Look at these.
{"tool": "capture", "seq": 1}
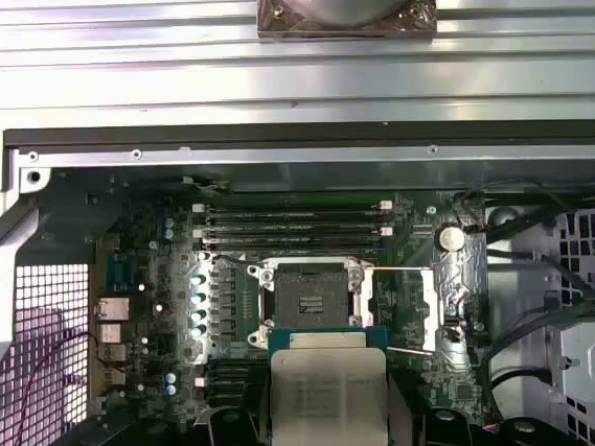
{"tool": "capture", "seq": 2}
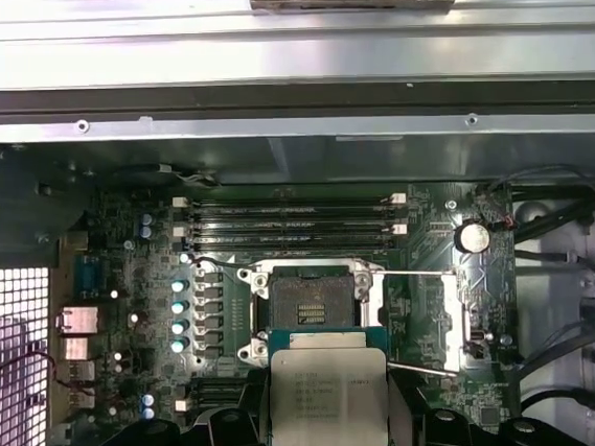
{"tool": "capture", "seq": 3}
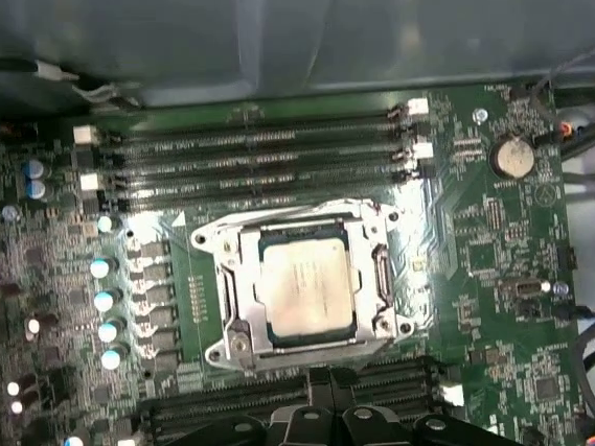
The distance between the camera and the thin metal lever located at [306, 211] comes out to 20 centimeters.
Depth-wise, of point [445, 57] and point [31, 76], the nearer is point [31, 76].
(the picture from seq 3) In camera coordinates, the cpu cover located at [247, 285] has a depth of 19 centimeters.
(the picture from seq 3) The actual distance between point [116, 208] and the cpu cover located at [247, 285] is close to 7 centimeters.
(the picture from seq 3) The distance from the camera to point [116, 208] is 18 centimeters.
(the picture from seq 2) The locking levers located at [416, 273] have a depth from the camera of 29 centimeters.
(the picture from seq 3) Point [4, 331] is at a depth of 19 centimeters.
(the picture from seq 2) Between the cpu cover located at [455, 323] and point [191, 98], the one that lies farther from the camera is the cpu cover located at [455, 323].
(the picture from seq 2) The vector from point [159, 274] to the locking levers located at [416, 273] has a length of 18 centimeters.
